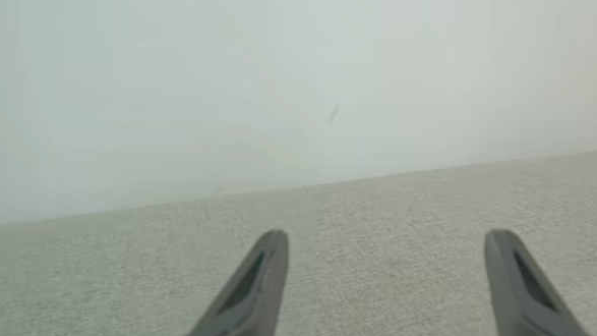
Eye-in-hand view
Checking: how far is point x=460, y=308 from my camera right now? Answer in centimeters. 22.5 centimeters
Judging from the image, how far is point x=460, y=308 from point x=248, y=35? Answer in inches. 8.8 inches
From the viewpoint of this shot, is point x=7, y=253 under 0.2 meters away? No
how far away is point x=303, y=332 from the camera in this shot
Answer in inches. 8.2 inches
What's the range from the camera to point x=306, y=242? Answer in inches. 11.0 inches
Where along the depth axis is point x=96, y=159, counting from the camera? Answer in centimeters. 35.1 centimeters
